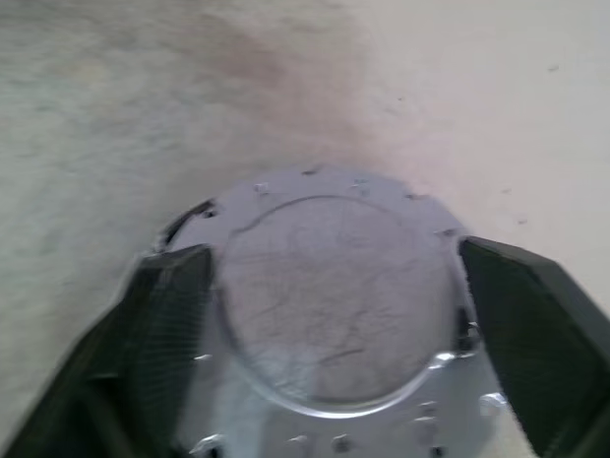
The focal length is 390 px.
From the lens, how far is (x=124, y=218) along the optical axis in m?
0.14

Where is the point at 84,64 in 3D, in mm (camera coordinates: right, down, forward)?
(-109, -81, 187)

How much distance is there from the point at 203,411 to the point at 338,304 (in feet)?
0.12

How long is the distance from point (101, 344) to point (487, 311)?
77 millimetres

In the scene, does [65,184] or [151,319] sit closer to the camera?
[151,319]

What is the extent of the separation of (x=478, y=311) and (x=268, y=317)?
0.05 m

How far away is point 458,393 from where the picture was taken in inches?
3.39

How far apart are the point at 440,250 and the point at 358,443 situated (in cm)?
5.2

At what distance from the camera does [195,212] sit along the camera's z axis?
0.366 ft

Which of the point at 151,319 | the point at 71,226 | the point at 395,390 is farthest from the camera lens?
the point at 71,226

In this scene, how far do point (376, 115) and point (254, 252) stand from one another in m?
0.12

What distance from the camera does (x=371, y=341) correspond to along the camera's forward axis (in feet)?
0.29

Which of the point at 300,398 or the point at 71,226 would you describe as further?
the point at 71,226

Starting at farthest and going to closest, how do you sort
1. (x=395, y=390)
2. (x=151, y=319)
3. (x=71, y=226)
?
(x=71, y=226), (x=395, y=390), (x=151, y=319)

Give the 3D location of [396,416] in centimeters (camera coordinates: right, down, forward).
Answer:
(1.9, 4.0, 8.2)

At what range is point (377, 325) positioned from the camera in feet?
0.30

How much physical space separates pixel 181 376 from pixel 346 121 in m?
0.14

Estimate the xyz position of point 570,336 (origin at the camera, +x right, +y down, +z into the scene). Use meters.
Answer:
(0.042, 0.017, 0.061)

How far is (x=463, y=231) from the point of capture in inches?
4.36

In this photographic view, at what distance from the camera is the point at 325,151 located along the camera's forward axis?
174 millimetres

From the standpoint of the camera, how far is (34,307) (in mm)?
120

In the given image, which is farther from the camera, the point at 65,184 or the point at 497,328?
the point at 65,184

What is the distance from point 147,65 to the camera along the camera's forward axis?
0.19 meters
